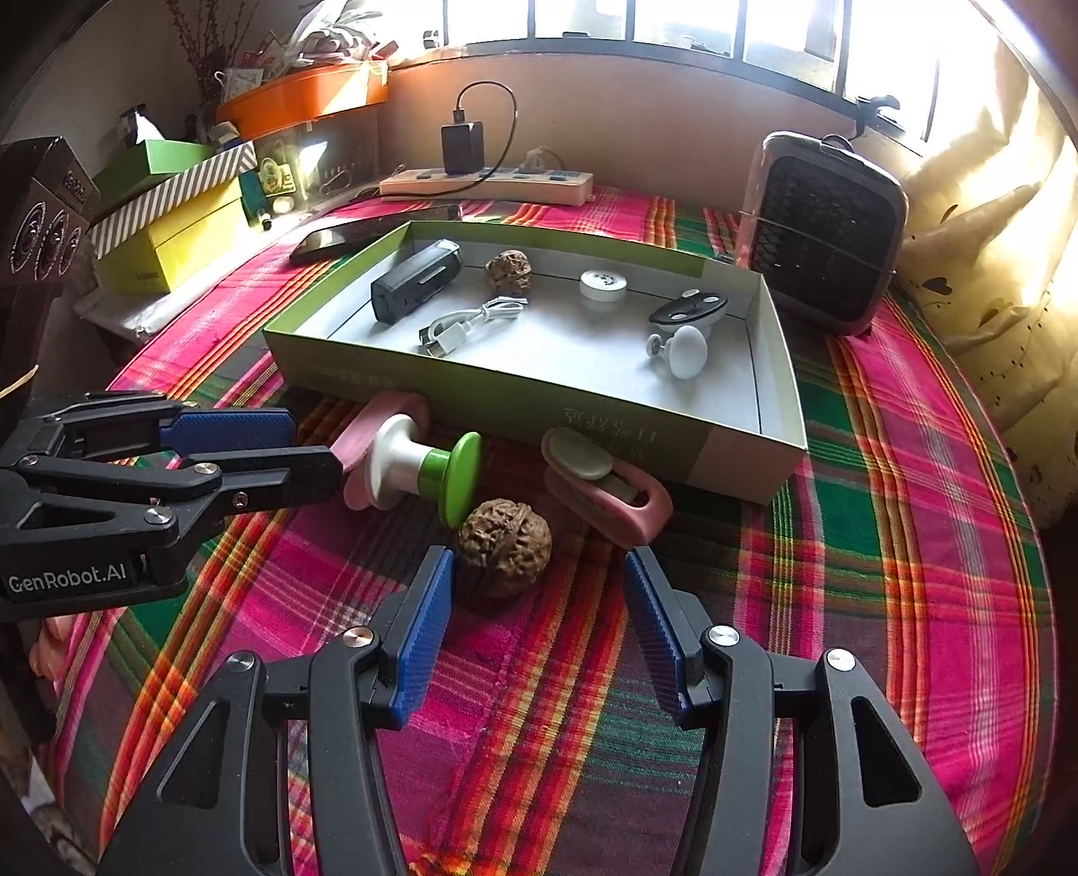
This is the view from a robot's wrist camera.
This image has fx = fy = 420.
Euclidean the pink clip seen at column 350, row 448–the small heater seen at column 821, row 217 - 29cm
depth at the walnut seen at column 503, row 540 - 12cm
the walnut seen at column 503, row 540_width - 3cm
